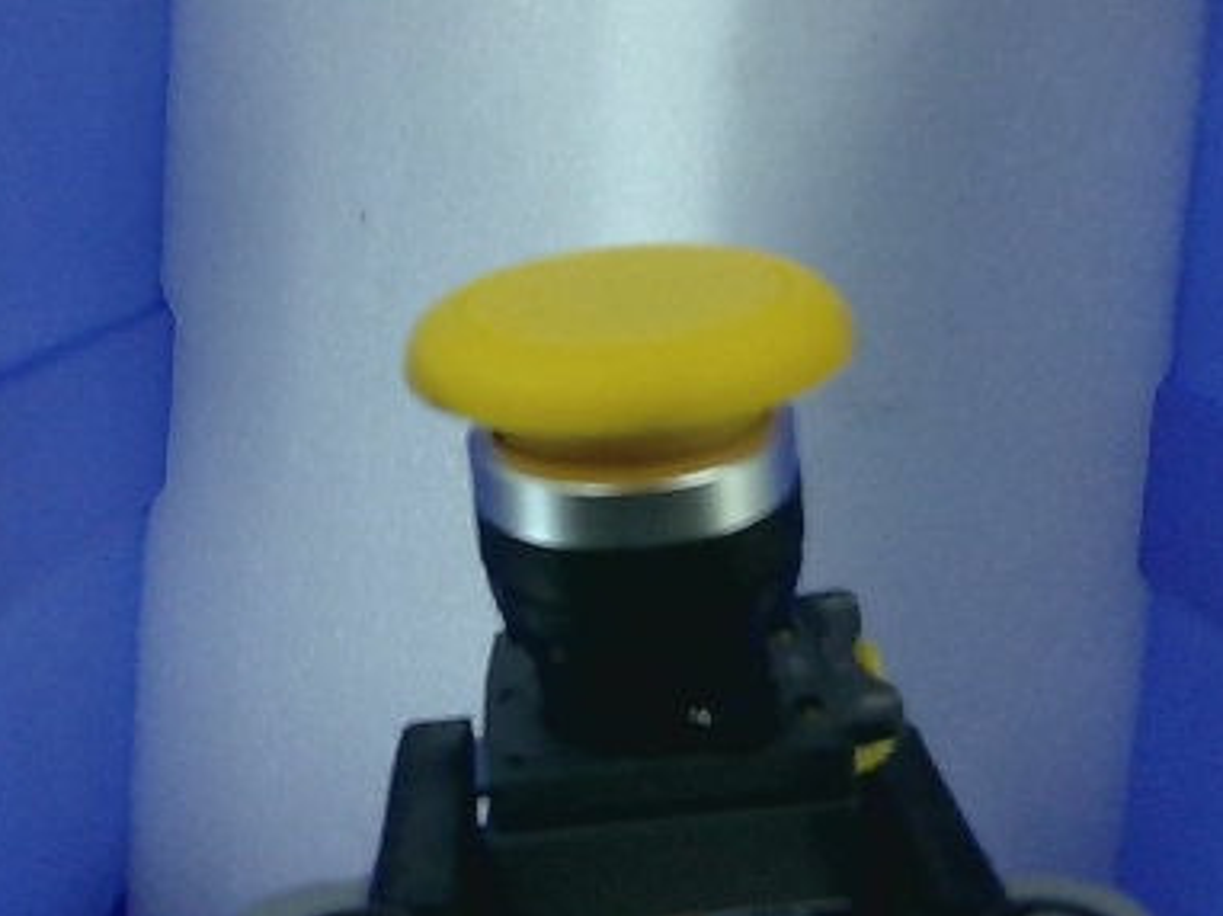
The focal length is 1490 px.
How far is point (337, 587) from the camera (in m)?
0.263
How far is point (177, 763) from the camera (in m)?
0.266
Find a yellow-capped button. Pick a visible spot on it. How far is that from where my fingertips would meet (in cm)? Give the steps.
Where the fingertips would meet: pixel (660, 815), depth ≈ 16.0 cm
Yellow-capped button: pixel (613, 350), depth ≈ 13.3 cm
Ahead = object depth − fingertip depth = 13.3 − 16.0 = -2.7 cm
Right of the fingertips ≈ -0.6 cm
Down from the fingertips ≈ -5.1 cm
Total distance = √(ahead² + right² + down²) = √((-2.7)² + (-0.6)² + (-5.1)²) = 5.8 cm
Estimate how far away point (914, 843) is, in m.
0.131
